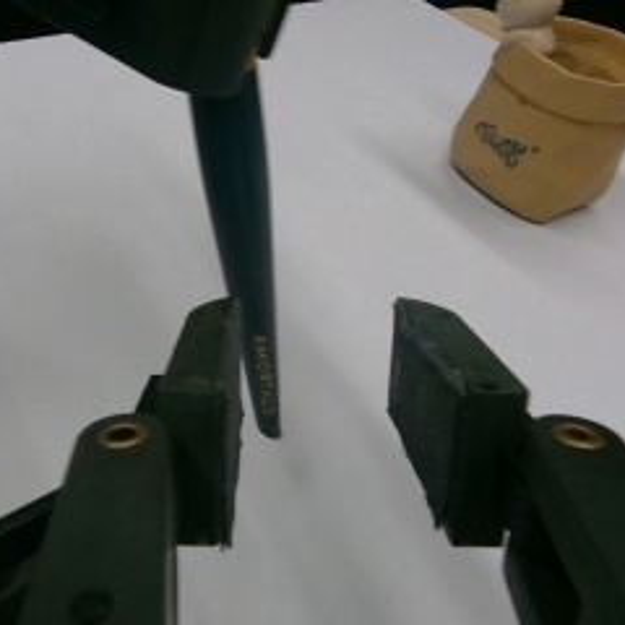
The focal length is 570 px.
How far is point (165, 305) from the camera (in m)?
0.238
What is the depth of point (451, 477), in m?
0.080
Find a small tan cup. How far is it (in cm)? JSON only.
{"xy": [555, 113], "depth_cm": 25.7}
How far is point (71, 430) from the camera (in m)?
0.196
